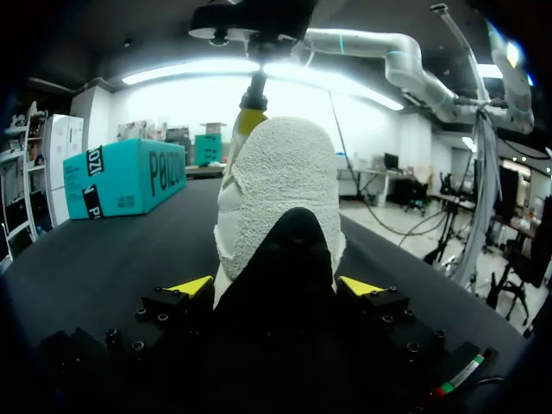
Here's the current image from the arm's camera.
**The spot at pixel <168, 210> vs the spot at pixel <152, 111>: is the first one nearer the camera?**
Yes.

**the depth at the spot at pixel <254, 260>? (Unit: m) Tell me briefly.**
The spot at pixel <254, 260> has a depth from the camera of 0.07m.

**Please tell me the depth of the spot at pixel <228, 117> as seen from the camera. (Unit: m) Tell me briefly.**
The range from the camera to the spot at pixel <228, 117> is 2.76m.

